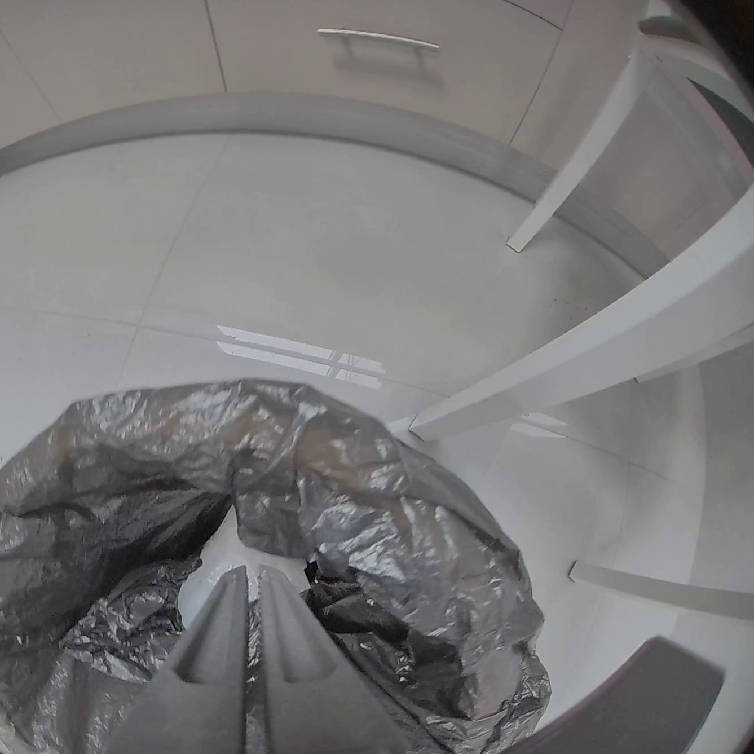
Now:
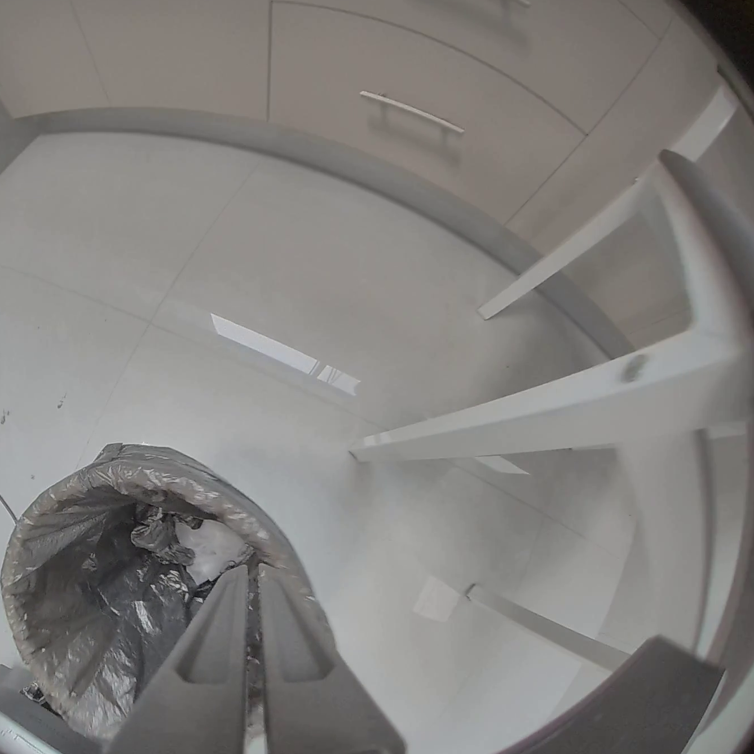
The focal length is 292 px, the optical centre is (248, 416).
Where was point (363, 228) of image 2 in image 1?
[359, 179]
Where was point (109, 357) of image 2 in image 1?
[98, 376]
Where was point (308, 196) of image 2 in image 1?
[289, 160]
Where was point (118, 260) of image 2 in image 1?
[94, 270]
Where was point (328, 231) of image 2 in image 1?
[321, 189]
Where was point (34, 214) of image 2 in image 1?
[5, 248]
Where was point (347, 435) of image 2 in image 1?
[401, 412]
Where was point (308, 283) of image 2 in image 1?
[312, 245]
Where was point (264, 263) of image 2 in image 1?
[257, 235]
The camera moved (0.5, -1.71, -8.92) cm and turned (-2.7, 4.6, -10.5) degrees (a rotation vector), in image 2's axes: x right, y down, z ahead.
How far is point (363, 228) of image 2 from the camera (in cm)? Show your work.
In image 1: (359, 179)
Lens distortion: too large to triangulate
Depth ~ 46.6 cm
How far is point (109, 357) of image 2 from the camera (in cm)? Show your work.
In image 1: (98, 376)
Lens distortion: too large to triangulate
Depth ~ 44.2 cm
